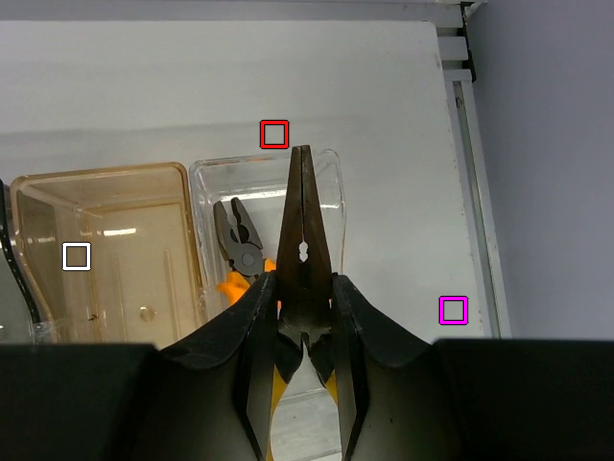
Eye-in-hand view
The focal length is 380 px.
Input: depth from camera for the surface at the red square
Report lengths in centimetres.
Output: Its depth is about 26.9 centimeters.
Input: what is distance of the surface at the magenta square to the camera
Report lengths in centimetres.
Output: Around 28.6 centimeters.
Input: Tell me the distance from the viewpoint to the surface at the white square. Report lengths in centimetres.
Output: About 22.7 centimeters.
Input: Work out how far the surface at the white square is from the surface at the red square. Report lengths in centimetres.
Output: It's about 15.0 centimeters.
